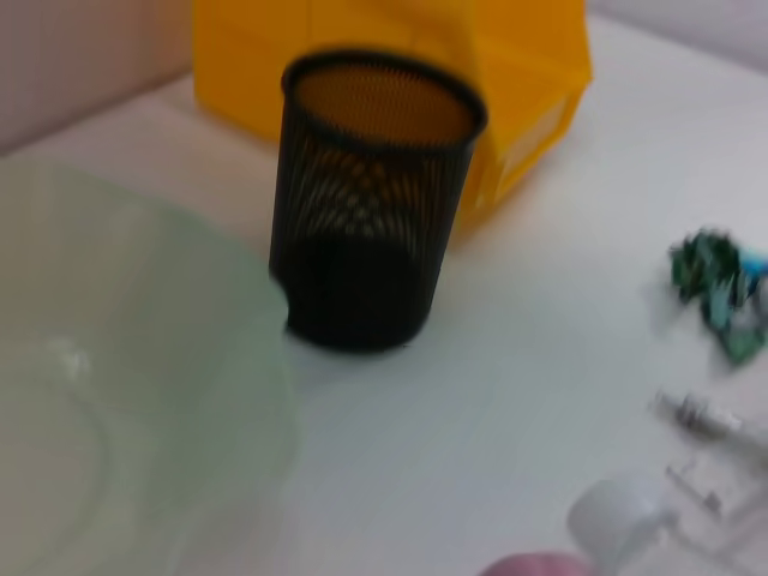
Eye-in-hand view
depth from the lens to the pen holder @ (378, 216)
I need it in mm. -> 287 mm
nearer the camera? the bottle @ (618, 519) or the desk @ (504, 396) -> the bottle
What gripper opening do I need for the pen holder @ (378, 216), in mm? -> 75 mm
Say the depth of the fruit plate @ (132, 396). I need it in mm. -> 289 mm
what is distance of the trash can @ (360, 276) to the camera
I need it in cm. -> 30.4 cm
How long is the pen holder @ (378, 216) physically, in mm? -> 131 mm
